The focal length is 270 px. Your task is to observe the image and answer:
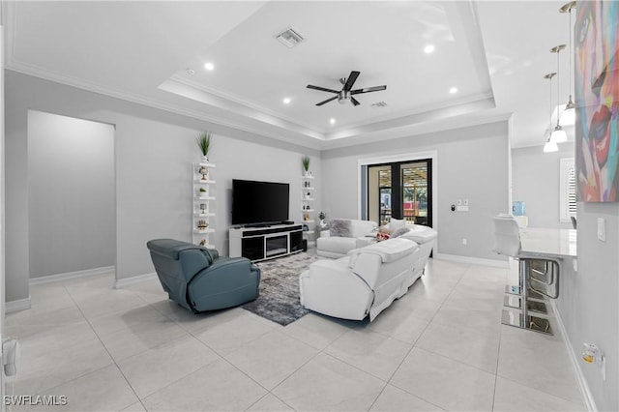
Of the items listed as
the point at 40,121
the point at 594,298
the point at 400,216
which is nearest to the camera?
the point at 594,298

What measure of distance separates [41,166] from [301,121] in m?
4.74

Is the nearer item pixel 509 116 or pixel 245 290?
pixel 245 290

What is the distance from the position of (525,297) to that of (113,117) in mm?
5724

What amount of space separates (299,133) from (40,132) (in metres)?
4.61

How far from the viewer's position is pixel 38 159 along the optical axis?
430 centimetres

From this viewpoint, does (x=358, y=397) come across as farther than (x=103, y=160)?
No

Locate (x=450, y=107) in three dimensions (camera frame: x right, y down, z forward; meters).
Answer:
(2.69, -1.88, 5.16)

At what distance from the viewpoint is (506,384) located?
1.88m

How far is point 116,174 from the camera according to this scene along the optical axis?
156 inches

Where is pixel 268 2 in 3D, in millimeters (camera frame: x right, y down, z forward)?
(-381, -1887, 2498)

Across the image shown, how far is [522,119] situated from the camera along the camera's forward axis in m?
5.16

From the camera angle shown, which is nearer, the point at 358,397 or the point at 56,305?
the point at 358,397

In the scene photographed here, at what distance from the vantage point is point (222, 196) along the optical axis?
536cm

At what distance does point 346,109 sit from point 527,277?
4121 mm

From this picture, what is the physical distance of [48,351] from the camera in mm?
2307

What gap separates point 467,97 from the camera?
4.84m

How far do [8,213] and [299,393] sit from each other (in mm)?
3909

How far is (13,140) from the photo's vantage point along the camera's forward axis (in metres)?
3.18

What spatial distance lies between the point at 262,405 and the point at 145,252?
137 inches

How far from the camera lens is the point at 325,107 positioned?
544cm

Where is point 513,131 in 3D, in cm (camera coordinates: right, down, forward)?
(439, -162, 581)

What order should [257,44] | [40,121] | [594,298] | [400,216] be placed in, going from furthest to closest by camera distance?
[400,216] → [40,121] → [257,44] → [594,298]
